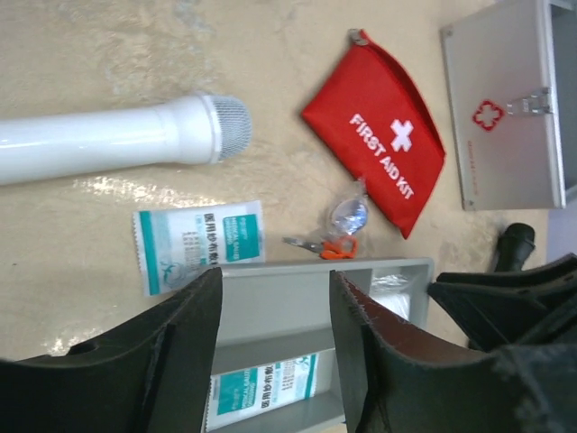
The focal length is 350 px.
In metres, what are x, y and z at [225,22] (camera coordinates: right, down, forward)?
(-0.055, -0.158, 0.279)

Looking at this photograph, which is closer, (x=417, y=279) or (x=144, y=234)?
(x=144, y=234)

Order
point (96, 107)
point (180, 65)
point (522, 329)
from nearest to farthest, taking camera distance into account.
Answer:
point (96, 107) < point (180, 65) < point (522, 329)

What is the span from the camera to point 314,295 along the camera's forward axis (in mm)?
303

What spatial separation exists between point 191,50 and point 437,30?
1.169ft

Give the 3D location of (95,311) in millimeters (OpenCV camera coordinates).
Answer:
(-128, 59, 224)

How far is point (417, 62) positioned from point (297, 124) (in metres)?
0.217

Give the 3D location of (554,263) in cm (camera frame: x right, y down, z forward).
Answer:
(23.8, 4.1, 31.7)

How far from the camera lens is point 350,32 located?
0.363 meters

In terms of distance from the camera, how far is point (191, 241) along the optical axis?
0.843 ft

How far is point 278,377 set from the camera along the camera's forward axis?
11.49 inches

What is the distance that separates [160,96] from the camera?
0.248 meters

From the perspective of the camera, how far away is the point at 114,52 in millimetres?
230

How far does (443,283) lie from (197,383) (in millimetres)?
282

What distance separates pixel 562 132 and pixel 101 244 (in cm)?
60.9

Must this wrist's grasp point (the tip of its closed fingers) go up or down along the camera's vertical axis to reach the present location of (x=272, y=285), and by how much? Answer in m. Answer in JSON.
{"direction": "down", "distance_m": 0.028}

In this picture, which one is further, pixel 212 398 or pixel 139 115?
pixel 212 398

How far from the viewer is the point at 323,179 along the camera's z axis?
0.341 metres

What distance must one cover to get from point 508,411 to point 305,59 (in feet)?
1.109

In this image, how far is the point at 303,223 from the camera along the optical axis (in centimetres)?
32.6

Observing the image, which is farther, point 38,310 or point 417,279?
point 417,279

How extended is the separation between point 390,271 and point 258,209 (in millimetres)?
139

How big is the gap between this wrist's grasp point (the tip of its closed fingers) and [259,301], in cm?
13.3

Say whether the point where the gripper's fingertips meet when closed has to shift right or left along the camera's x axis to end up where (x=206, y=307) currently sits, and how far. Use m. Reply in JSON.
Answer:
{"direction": "left", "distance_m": 0.021}

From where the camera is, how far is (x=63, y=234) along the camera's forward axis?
8.40 inches

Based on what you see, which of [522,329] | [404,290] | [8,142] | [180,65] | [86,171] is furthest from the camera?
[404,290]

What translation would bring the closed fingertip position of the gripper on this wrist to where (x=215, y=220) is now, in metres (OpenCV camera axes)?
(-0.052, -0.023, 0.120)
